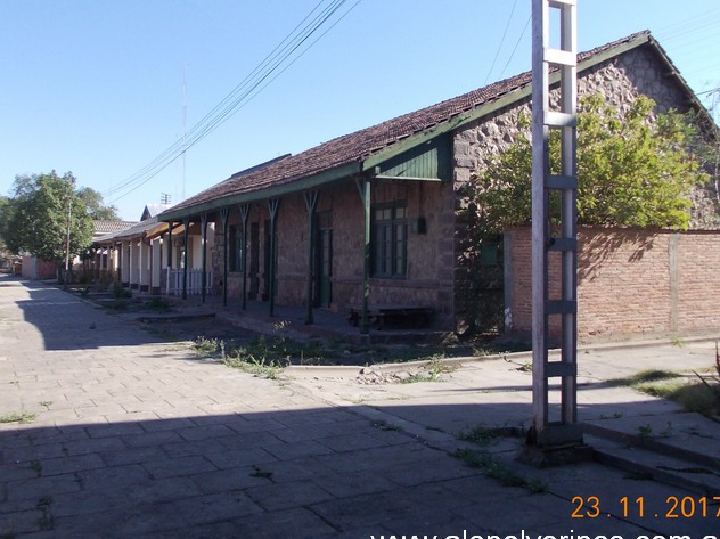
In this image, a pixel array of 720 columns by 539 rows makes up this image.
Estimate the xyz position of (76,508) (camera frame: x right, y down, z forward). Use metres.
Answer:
(-1.79, 1.51, 4.27)

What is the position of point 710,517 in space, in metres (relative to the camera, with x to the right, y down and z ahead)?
(2.13, 1.51, 4.26)

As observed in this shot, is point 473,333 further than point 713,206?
No

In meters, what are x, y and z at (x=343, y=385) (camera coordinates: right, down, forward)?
(-0.21, 1.49, 8.78)

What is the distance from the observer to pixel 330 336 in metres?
12.4

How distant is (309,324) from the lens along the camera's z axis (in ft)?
44.0

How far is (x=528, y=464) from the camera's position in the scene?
5293 mm

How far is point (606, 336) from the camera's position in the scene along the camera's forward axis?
11858mm

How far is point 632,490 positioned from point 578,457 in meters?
0.64

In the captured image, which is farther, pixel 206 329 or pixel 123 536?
pixel 206 329

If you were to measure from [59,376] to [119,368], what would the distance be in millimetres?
917

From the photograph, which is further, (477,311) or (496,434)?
(477,311)

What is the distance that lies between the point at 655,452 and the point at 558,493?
1.34m

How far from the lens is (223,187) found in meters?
23.6

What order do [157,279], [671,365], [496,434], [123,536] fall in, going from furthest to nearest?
[157,279] → [671,365] → [496,434] → [123,536]

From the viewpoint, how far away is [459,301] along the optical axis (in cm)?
1222

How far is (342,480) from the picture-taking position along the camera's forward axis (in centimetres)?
490

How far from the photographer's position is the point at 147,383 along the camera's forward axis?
8674 millimetres

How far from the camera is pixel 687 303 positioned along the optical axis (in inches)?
510

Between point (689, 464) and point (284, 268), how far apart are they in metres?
15.1

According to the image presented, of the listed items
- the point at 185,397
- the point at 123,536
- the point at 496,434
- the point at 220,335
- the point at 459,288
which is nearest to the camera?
the point at 123,536

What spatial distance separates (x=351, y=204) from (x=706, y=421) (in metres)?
10.4

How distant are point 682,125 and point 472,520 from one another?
1205 cm
